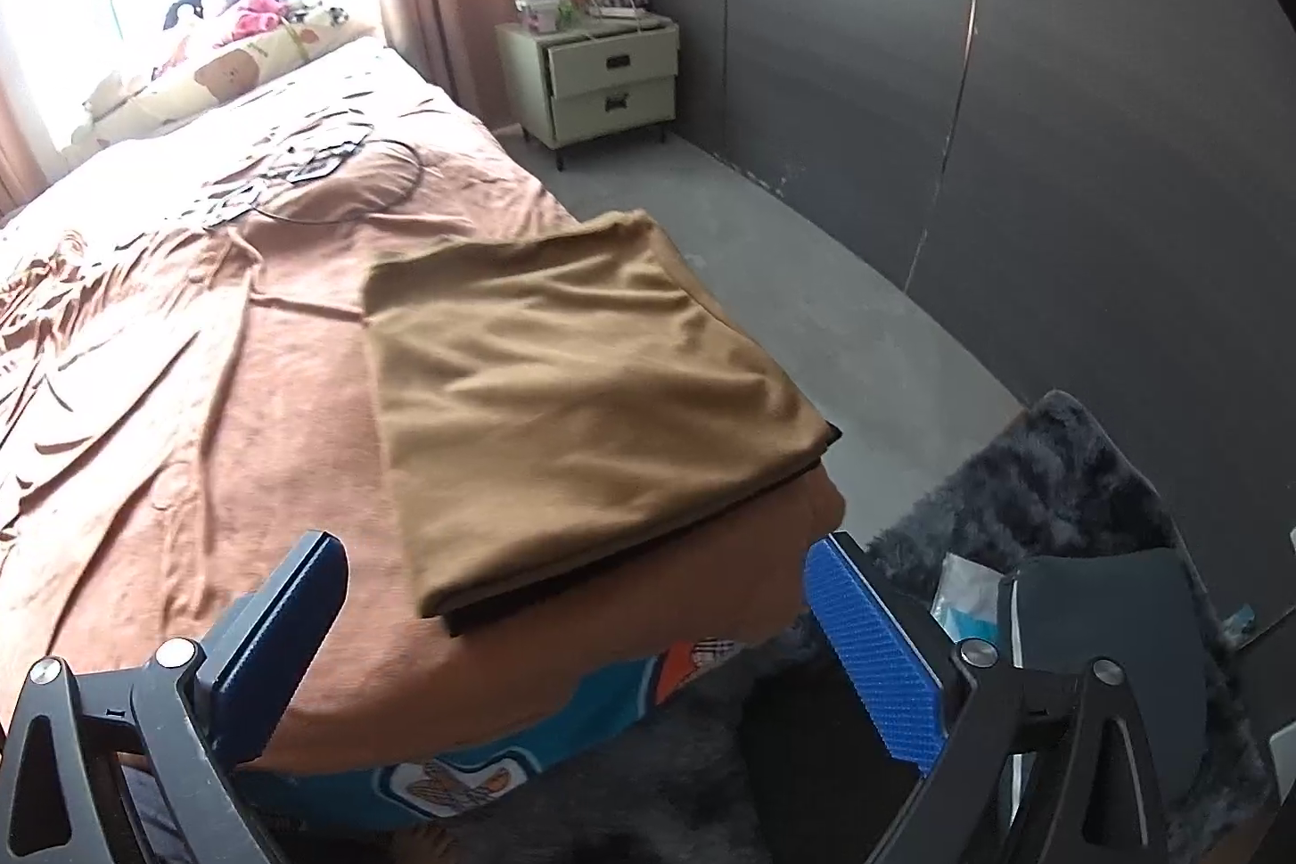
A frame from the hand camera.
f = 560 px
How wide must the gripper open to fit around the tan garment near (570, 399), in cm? 27.7 centimeters.
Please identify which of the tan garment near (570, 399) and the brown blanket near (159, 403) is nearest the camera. The tan garment.
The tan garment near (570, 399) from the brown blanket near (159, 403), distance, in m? 0.427 meters.
